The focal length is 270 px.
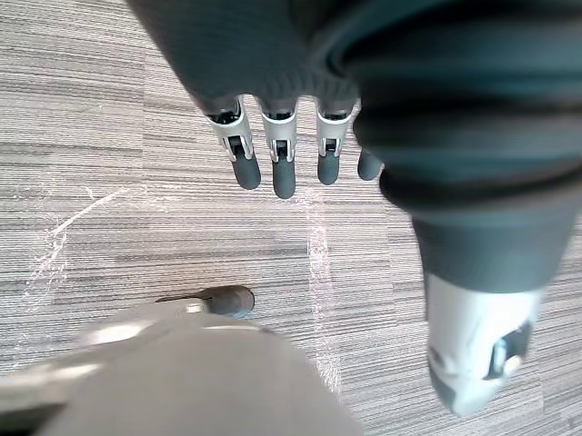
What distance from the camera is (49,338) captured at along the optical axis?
1.435 ft

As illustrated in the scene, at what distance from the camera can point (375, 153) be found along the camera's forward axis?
6.5 cm

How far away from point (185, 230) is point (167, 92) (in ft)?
0.89

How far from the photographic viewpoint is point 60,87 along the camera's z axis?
0.48 metres

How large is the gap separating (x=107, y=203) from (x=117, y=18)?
359 millimetres

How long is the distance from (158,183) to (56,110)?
0.667ft

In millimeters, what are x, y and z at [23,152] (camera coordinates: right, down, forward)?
(-460, -123, 453)

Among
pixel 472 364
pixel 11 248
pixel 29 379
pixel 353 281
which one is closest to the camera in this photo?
pixel 472 364

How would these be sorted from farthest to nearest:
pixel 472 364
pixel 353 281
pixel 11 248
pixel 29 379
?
pixel 353 281
pixel 11 248
pixel 29 379
pixel 472 364

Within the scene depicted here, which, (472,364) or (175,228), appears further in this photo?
(175,228)

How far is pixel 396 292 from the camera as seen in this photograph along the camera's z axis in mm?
653

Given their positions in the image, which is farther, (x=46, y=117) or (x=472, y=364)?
(x=46, y=117)

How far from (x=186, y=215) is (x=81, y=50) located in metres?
0.35

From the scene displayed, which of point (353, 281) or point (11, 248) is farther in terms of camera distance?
point (353, 281)

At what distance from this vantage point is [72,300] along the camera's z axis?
1.484ft

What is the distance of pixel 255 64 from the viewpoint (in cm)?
7.5

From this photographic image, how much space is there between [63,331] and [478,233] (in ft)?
1.96

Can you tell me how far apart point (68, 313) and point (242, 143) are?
1.625 feet

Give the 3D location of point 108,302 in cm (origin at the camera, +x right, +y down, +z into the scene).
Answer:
(-32.4, 13.1, 46.6)

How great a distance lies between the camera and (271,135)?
151mm

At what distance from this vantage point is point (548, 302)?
2.780 ft

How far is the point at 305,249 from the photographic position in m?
0.59

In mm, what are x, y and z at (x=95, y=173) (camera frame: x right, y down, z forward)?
(-358, -93, 482)
